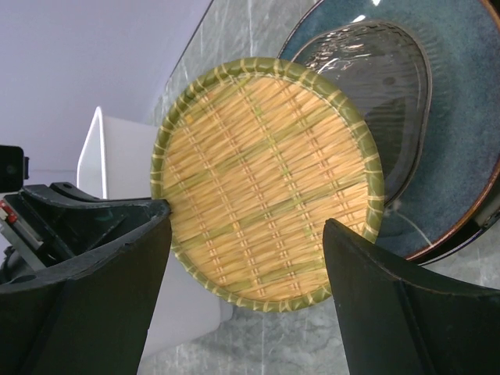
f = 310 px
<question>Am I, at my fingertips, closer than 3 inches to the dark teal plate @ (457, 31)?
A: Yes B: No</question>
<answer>B</answer>
